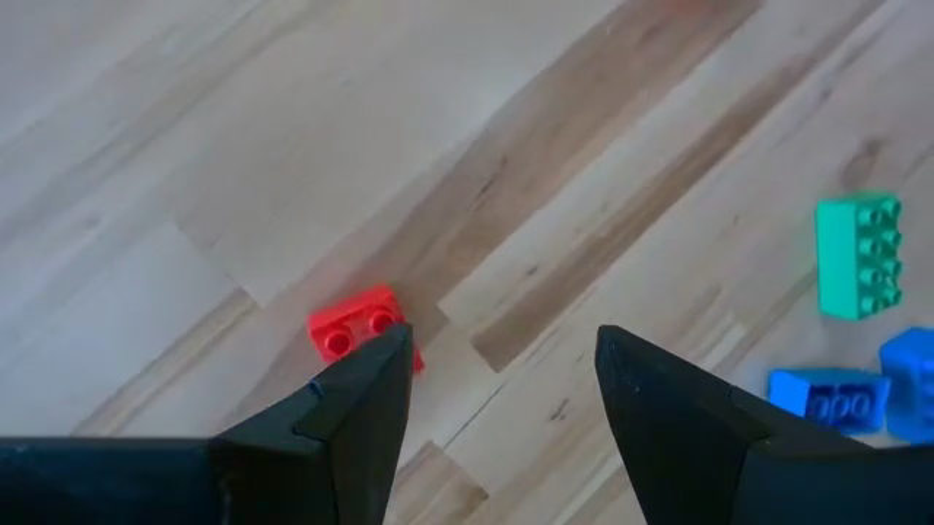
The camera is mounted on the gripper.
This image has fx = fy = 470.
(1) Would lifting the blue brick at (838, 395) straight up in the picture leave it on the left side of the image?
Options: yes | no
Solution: no
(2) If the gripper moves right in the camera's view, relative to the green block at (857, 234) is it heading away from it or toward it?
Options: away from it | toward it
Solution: toward it
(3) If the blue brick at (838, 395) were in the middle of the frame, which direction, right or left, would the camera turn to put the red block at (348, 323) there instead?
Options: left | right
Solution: left
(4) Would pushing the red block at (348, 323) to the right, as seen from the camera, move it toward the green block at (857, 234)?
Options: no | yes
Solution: yes
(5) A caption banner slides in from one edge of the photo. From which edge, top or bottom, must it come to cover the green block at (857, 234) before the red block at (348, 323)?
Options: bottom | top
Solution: top
